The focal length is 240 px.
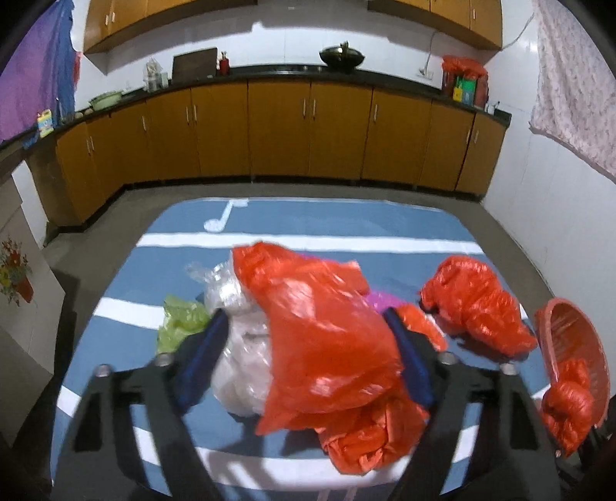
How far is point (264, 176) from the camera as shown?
157.0 centimetres

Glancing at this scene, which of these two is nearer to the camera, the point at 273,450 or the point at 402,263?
the point at 273,450

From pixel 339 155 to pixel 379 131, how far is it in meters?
0.304

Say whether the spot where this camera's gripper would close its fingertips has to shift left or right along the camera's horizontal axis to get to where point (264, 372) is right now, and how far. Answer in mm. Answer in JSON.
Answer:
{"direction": "left", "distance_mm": 25}

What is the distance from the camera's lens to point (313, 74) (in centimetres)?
108.4

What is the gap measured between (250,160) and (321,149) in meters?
0.470

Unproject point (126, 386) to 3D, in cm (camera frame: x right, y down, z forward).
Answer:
(-6.1, 4.5, 5.3)

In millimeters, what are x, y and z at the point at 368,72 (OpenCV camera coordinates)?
(478, -1424, 1437)

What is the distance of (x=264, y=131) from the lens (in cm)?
131.5

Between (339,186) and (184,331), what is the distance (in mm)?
1547

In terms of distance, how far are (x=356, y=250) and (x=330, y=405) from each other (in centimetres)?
23.6

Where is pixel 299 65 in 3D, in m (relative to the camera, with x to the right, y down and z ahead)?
(-0.061, -1.400, 1.374)

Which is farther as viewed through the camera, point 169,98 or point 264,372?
point 169,98

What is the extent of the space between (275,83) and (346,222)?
4.055ft

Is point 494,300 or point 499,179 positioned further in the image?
point 499,179

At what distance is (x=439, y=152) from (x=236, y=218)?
1589mm

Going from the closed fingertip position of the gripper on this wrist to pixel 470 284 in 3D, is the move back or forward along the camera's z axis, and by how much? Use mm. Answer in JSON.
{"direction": "forward", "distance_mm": 57}

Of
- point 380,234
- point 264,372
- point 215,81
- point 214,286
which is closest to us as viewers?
point 264,372

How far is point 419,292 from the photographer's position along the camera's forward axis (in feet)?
0.816

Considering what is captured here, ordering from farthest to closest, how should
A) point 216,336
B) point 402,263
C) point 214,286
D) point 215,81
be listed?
1. point 215,81
2. point 402,263
3. point 214,286
4. point 216,336

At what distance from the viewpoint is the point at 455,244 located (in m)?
0.322

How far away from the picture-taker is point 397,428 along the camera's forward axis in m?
0.097

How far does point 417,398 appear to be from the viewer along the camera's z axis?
0.218ft

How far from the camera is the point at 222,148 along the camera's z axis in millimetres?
1367

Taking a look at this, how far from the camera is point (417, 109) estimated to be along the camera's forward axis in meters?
1.193

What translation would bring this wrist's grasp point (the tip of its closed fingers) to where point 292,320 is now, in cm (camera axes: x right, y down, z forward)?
(-0.6, -0.7, -3.7)

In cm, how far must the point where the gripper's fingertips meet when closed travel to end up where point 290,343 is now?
4.0
